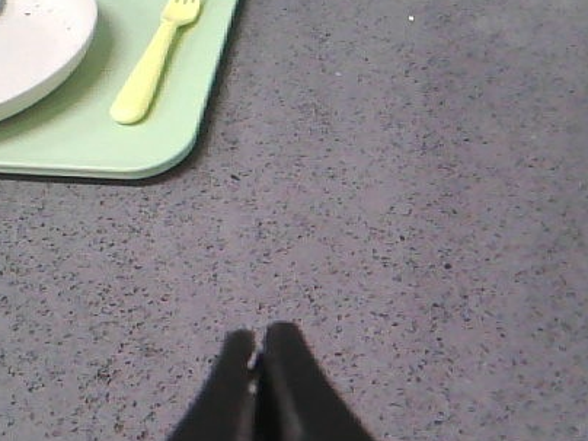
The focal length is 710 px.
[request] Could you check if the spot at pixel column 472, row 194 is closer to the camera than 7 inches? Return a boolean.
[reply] false
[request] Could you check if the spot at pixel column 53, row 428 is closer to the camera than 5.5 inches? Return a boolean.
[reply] false
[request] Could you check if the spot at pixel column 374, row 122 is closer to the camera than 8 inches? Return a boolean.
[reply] false
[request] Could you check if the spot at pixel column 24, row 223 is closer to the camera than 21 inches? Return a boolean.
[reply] true
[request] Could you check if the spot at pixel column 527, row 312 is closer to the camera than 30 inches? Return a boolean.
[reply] true
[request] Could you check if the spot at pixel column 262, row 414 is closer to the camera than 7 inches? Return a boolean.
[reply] true
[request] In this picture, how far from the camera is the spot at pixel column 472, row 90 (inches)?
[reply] 17.4 inches
